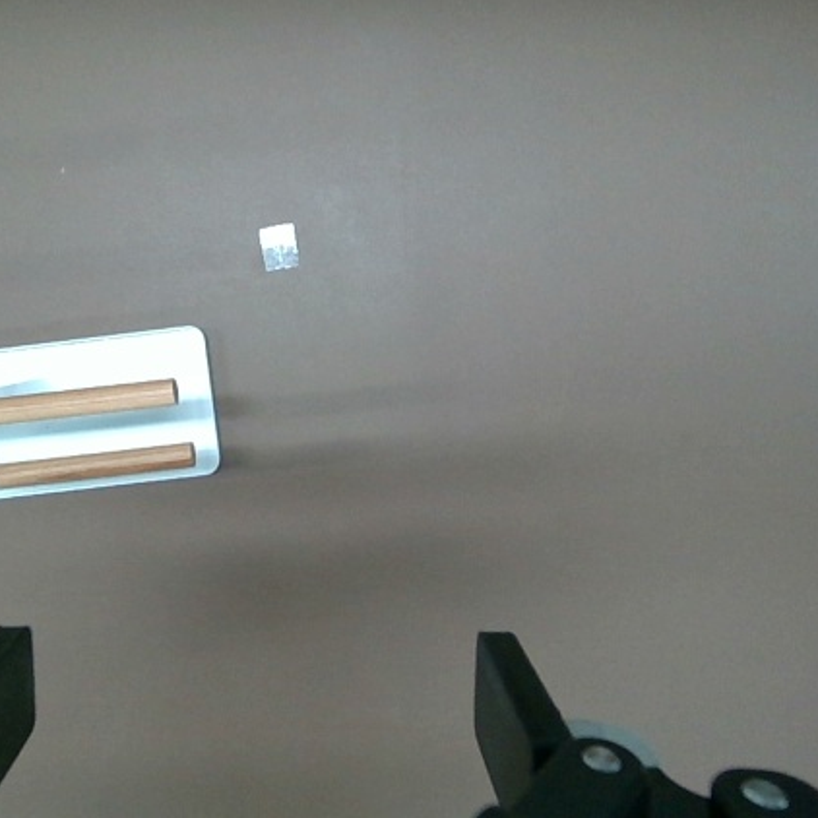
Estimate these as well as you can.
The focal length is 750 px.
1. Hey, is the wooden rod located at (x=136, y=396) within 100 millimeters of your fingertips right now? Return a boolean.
False
